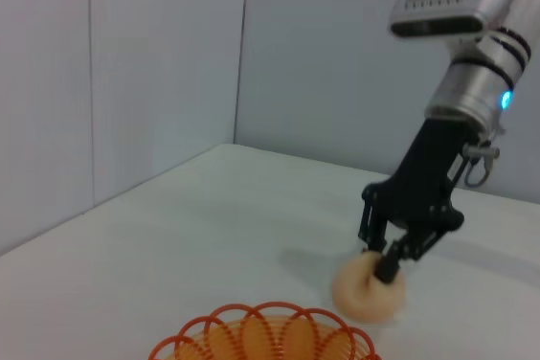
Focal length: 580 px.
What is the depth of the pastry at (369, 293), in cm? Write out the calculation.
True size: about 6.0 cm
Opposite edges: (369, 252), (369, 324)
Size in pixels = 324 - 252 = 72 px
Distance = focal length * true size / size in pixels = 580 * 6.0 / 72 = 48.3 cm
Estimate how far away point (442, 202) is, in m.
0.454
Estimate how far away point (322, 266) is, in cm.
60.1
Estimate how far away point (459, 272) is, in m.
0.629
